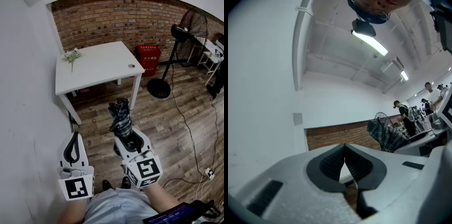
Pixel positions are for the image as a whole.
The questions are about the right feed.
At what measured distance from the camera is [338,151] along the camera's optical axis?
0.09 metres

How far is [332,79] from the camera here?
2003 mm

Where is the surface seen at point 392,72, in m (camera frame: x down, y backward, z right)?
(-1.588, -1.934, 2.069)

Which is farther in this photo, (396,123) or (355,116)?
(396,123)

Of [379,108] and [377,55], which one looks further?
[379,108]

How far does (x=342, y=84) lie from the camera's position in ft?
6.87

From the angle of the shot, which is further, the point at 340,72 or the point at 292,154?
the point at 340,72

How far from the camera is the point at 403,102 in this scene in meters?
3.69

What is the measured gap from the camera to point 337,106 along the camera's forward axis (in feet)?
5.32

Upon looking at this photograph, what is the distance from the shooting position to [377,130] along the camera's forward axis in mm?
160

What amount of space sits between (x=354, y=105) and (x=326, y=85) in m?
0.98

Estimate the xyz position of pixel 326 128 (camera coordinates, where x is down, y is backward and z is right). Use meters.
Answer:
(0.376, -1.437, -0.309)

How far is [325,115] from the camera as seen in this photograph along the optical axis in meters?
1.39

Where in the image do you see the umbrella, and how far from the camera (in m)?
(384, 134), 0.138 m

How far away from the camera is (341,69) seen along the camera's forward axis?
201.0 centimetres

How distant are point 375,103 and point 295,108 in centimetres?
265.1

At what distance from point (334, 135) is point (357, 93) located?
158.9 cm

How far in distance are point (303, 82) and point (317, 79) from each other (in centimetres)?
42.5
